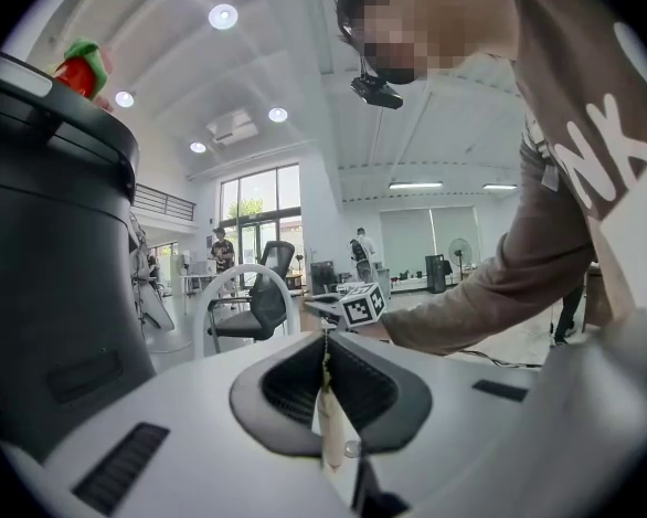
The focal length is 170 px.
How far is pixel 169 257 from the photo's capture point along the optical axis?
490.4cm

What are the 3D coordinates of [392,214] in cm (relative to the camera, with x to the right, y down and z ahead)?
(211.0, -134.0, 477.8)

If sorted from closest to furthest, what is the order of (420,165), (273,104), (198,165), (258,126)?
(420,165) → (273,104) → (258,126) → (198,165)

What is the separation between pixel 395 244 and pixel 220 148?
6.855 metres

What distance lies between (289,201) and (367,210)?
8.174ft

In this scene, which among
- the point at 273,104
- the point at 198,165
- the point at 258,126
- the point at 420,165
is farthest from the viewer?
the point at 198,165

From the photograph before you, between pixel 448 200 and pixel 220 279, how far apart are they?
6.211 m

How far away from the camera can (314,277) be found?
4.469 m

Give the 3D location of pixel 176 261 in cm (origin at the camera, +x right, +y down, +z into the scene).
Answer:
(-537.2, 12.9, 491.5)

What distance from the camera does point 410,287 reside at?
4.717m

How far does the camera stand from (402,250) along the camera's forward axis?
4.765 metres

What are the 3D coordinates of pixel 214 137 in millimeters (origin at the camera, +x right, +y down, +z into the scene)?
(-3214, -3564, 3696)

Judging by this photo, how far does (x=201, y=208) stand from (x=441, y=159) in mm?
7634

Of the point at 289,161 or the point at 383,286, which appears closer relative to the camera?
the point at 383,286

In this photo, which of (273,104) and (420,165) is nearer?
(420,165)

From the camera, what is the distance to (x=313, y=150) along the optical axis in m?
4.968

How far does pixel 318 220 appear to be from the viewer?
16.192 feet

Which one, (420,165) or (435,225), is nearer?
(420,165)

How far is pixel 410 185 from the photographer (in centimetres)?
300.4

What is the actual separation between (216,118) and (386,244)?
6409 mm

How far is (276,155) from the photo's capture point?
16.462 ft

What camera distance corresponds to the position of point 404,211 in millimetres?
4732

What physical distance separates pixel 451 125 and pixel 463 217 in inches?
157.04
